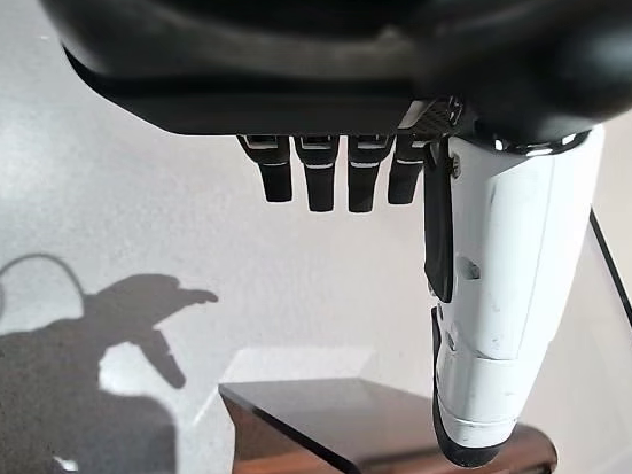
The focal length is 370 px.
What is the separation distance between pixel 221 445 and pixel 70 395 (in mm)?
214

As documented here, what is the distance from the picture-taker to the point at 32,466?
1.519 ft

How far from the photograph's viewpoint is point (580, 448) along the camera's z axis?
3.496 ft

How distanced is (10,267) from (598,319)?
1665 mm

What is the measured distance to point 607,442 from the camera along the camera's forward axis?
114.1cm

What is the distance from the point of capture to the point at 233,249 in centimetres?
66.3

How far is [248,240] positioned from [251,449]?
1.094 feet

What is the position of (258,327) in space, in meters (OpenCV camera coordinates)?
(-0.097, 0.154, 0.645)

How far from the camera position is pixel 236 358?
0.61m

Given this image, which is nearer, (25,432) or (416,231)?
(25,432)

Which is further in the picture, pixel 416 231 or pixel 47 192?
pixel 416 231

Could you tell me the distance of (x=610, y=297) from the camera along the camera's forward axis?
1.40 m

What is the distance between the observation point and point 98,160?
598 mm

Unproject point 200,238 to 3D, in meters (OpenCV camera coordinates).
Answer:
(-0.193, 0.002, 0.640)

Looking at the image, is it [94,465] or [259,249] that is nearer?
[94,465]

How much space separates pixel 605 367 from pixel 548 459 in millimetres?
1192

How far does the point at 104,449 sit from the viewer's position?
1.643 feet

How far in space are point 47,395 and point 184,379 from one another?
159mm

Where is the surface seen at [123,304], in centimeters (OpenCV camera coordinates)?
(-27.5, 9.7, 55.9)

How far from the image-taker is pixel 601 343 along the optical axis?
1.28 m

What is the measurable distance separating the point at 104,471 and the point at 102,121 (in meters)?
0.50
